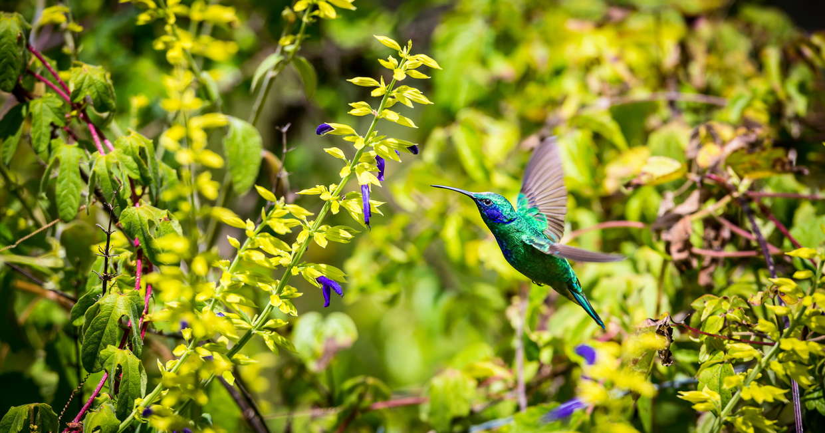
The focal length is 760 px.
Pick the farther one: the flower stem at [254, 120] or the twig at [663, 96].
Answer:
the twig
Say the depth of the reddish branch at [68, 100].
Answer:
39.0 centimetres
